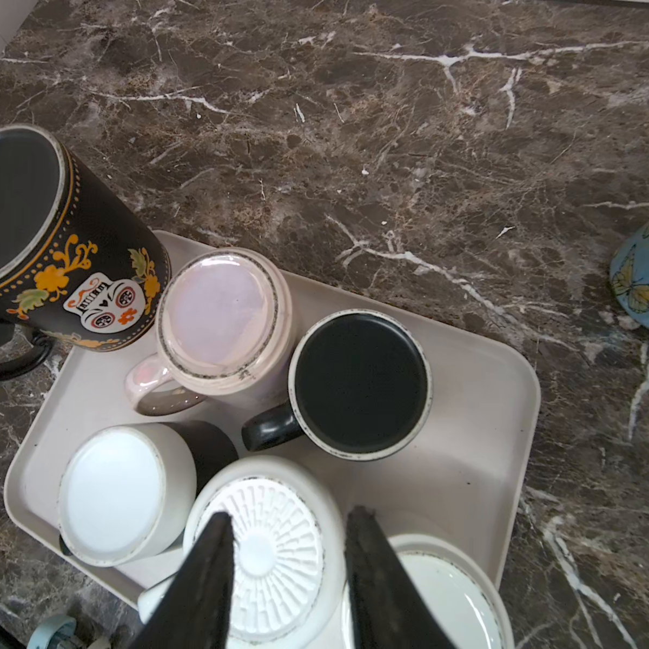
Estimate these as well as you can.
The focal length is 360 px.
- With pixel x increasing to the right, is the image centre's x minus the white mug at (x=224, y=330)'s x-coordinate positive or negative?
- Positive.
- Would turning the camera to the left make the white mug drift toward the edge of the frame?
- No.
